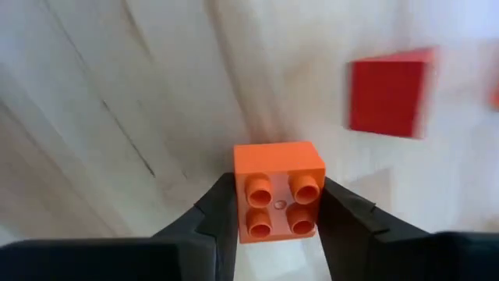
The red cube @ (387, 93) has a depth from the camera of 10.6 cm.
The real width of the small orange four-stud brick @ (277, 199) is roughly 2.9 cm.
The distance from the camera to the small orange four-stud brick @ (277, 199) is 9.1 cm.
A string stretched from the small orange four-stud brick @ (277, 199) to the red cube @ (387, 93) would measure 6.5 cm.
